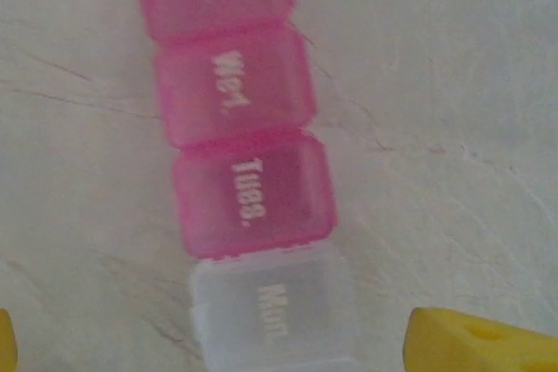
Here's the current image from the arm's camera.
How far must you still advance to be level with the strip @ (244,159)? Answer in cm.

It's 4.5 centimeters.

